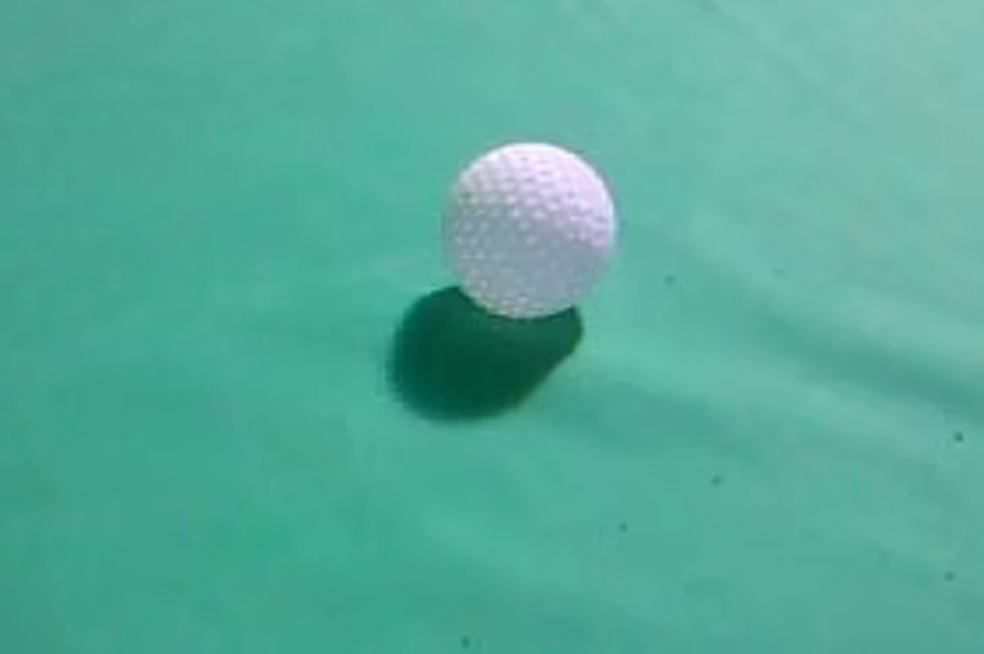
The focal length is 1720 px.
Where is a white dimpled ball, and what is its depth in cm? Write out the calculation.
Pixel: (527, 208)
Edges: (530, 145), (530, 316)
Size in the image = 316 - 145 = 171 px
Actual size ≈ 3.8 cm
Depth = focal length · actual size / size in the image = 1720 · 3.8 / 171 = 38.2 cm
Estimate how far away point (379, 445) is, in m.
0.379
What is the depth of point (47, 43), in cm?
51.1
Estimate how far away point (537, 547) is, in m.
0.354
